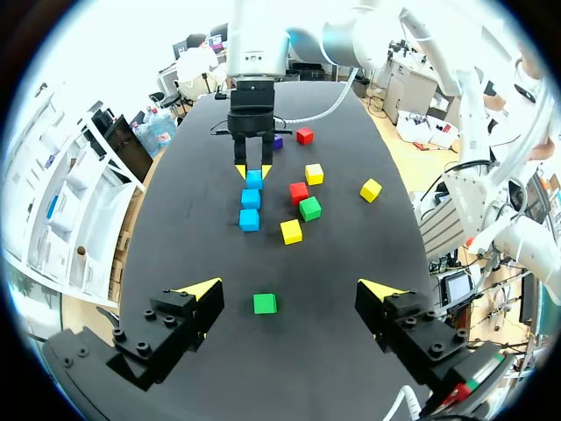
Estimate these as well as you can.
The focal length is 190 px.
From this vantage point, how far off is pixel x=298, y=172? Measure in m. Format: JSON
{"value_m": 0.406}
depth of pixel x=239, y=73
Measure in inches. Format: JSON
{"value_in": 7.9}
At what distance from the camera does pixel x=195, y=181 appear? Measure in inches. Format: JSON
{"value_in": 16.2}
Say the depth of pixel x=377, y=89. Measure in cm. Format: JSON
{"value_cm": 198.1}
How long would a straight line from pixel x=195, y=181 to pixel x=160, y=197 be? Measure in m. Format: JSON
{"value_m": 0.109}
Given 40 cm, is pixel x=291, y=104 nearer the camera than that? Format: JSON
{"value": false}
